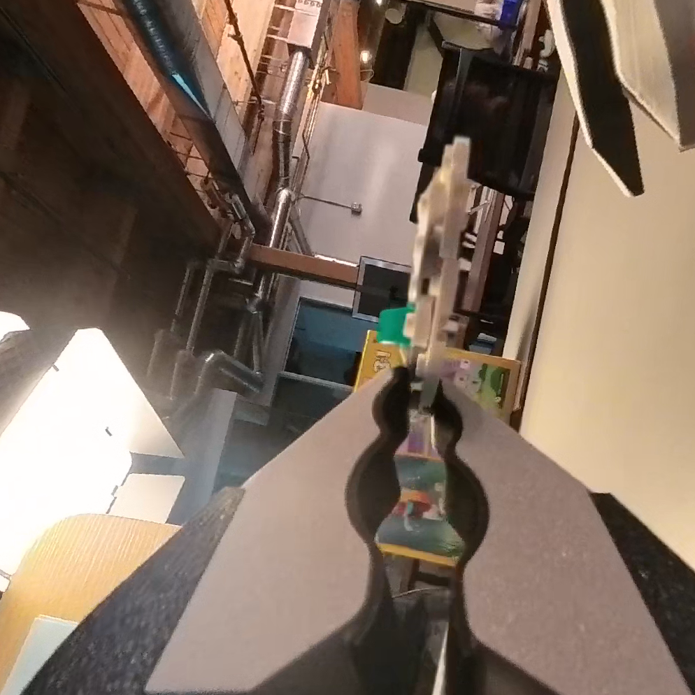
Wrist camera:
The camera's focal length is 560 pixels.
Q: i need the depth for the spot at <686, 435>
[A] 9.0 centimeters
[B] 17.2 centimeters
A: B
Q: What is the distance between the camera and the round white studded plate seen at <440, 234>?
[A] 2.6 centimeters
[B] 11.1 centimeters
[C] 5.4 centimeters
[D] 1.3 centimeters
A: B
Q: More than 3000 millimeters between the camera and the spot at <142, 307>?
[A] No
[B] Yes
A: B
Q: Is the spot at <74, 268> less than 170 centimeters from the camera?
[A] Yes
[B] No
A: B
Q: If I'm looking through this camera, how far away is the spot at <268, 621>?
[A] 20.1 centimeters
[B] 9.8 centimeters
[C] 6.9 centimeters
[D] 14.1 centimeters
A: C
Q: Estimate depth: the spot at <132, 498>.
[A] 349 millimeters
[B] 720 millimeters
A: B
